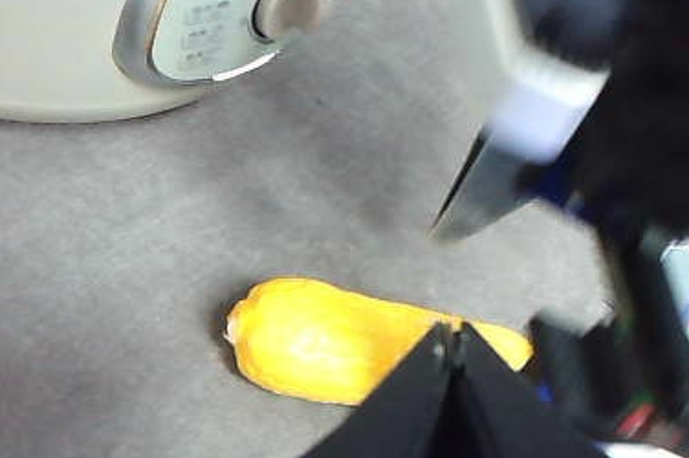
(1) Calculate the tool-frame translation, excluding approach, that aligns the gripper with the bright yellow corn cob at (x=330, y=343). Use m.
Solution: The in-plane displacement from the gripper axis to the bright yellow corn cob at (x=330, y=343) amounts to 0.046 metres left and 0.096 metres down.
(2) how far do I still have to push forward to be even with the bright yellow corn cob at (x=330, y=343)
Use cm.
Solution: Close to 15.9 centimetres.
